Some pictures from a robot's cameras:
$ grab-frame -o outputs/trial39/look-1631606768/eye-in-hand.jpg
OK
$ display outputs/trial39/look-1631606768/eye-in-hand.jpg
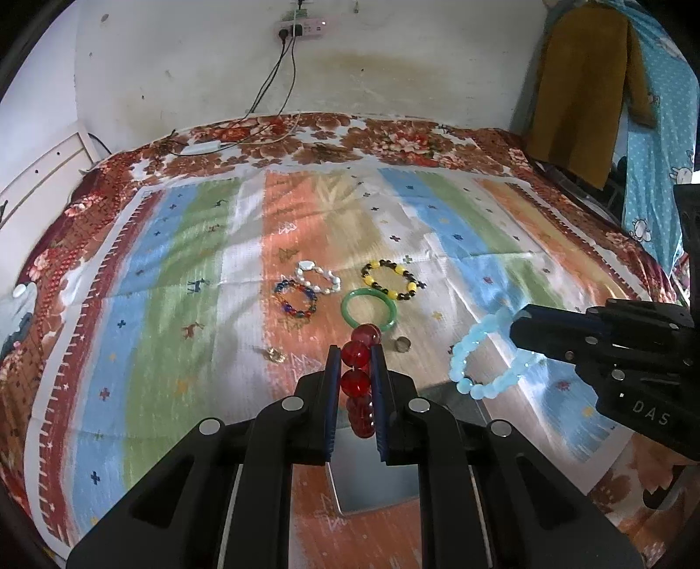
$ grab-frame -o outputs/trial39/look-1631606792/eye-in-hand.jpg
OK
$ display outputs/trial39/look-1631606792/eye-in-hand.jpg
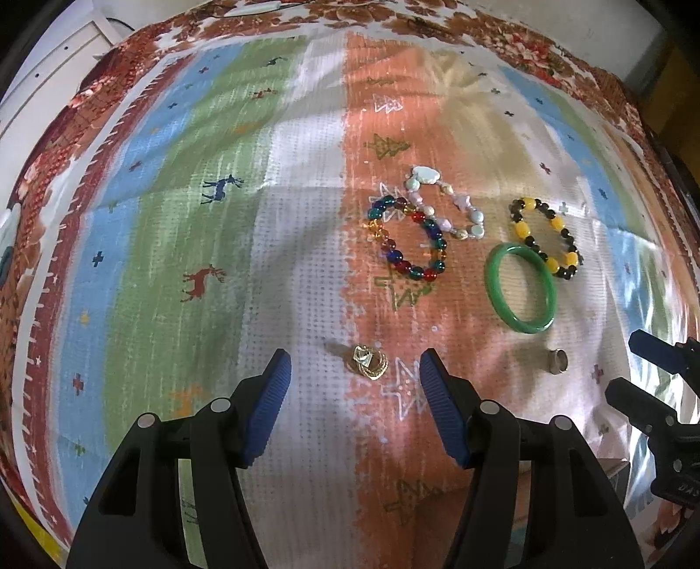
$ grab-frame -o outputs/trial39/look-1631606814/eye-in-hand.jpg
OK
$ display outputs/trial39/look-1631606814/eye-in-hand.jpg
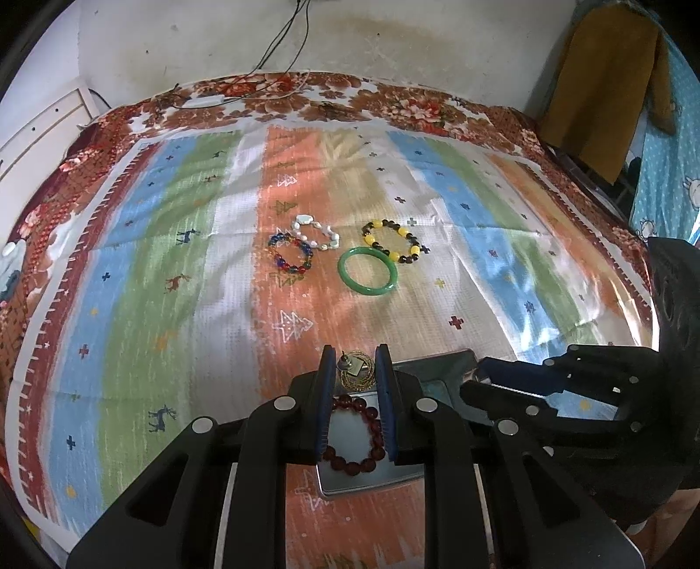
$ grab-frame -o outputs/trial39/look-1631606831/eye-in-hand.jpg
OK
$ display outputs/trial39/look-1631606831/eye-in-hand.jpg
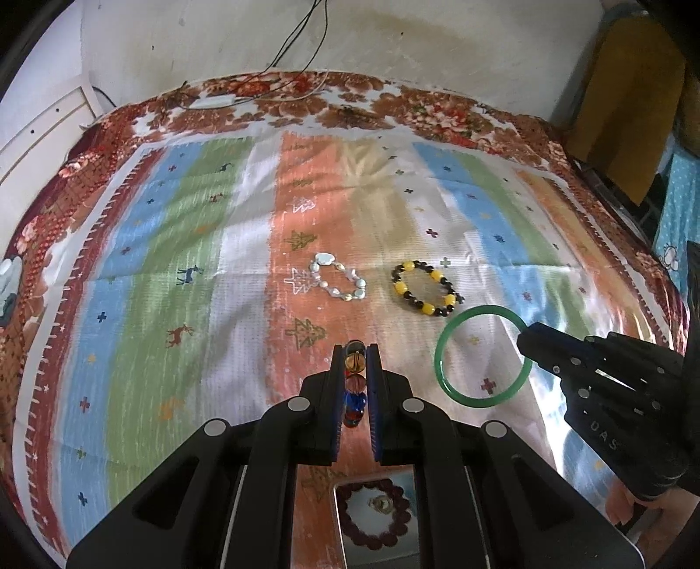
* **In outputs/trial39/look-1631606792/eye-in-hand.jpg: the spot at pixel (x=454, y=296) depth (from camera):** 0.18 m.
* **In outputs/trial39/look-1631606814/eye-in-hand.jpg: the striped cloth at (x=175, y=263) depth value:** 0.29 m.
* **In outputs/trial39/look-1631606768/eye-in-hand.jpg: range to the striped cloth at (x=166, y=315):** 0.31 m.
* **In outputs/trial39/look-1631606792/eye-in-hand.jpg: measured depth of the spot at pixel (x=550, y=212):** 0.21 m.
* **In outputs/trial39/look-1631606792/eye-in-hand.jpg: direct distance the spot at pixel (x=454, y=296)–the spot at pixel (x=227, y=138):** 0.25 m.
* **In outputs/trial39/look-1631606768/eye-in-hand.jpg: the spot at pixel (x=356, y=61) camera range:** 0.75 m.
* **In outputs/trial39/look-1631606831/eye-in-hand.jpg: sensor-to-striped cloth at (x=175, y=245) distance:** 0.30 m.
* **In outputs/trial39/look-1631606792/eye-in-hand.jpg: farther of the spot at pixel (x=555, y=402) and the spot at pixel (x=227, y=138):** The spot at pixel (x=227, y=138).
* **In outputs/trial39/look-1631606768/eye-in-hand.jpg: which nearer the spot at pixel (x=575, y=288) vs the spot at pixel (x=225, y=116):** The spot at pixel (x=575, y=288).
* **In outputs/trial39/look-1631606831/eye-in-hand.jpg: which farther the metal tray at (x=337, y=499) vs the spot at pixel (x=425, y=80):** The spot at pixel (x=425, y=80).
